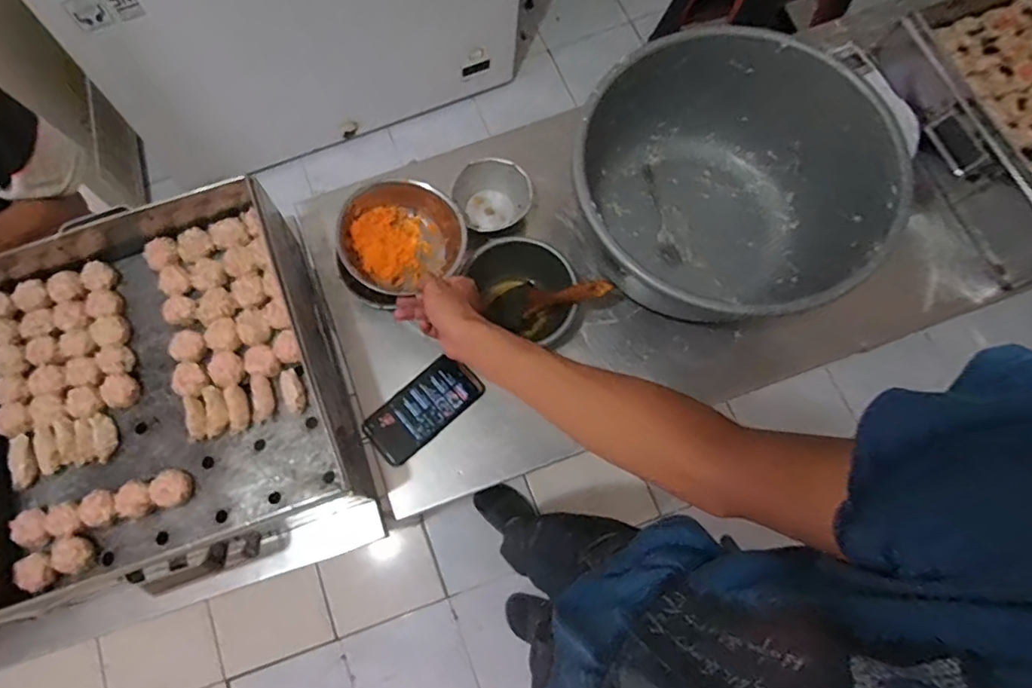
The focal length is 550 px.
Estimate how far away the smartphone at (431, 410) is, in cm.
74.6
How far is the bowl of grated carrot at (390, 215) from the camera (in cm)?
70.5
